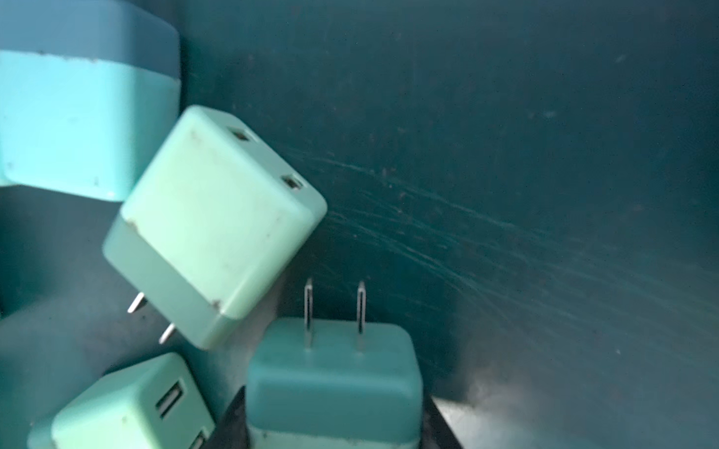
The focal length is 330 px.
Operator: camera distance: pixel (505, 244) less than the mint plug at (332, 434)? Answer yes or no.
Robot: no
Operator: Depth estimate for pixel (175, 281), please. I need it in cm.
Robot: 7.6 centimetres
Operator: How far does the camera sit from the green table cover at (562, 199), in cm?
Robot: 9.2 centimetres
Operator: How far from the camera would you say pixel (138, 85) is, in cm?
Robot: 7.7 centimetres
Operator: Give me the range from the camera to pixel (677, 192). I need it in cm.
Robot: 9.0 centimetres
